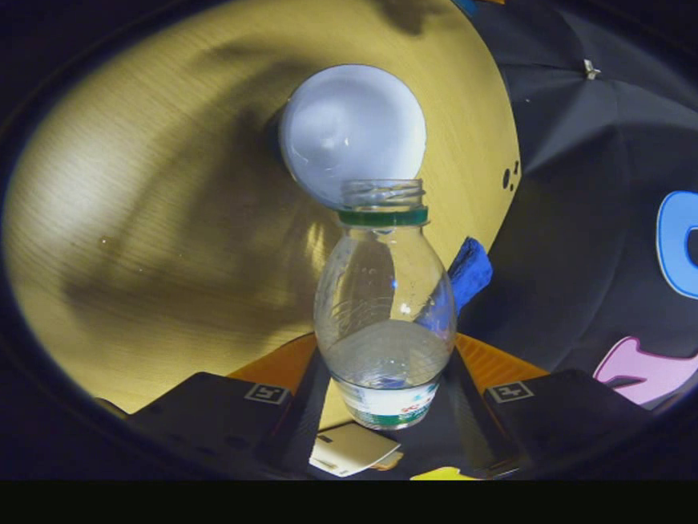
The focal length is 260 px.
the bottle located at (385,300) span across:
6 centimeters
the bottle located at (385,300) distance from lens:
9 centimeters
